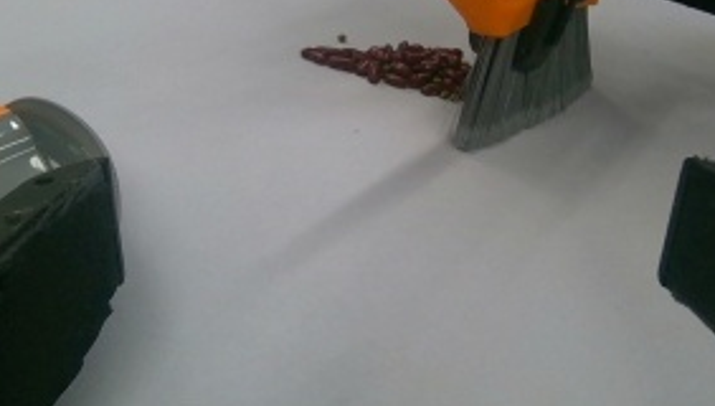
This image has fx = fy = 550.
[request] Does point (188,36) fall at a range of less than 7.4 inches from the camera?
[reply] No
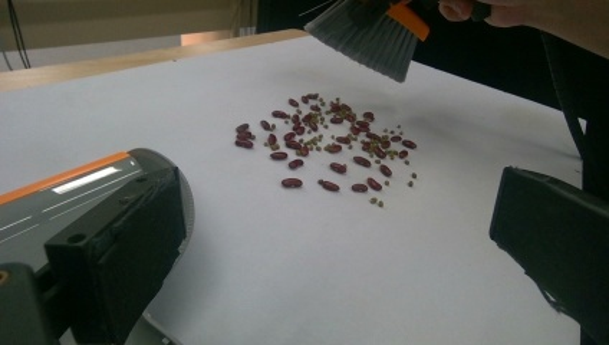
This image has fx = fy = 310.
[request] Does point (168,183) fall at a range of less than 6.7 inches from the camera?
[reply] Yes
